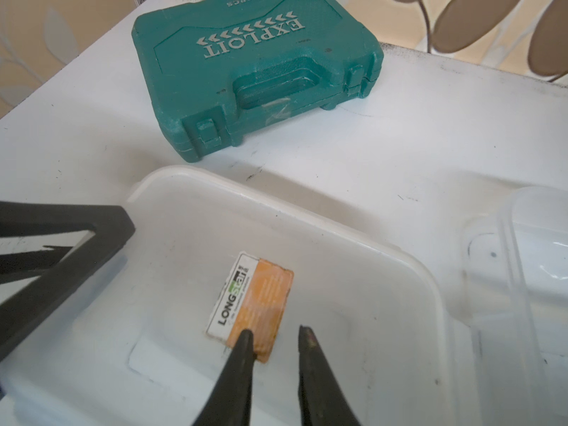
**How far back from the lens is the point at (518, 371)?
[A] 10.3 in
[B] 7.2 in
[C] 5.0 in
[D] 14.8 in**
[B] 7.2 in

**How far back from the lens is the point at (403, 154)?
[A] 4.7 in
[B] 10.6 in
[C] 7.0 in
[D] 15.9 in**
[B] 10.6 in

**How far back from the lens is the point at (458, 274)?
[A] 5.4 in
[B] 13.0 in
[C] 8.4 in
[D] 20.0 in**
[C] 8.4 in

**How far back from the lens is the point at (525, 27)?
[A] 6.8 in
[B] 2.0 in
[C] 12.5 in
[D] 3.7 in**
[C] 12.5 in

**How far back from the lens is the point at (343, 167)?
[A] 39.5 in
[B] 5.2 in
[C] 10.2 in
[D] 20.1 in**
[C] 10.2 in

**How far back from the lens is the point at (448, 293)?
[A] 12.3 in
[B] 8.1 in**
[B] 8.1 in

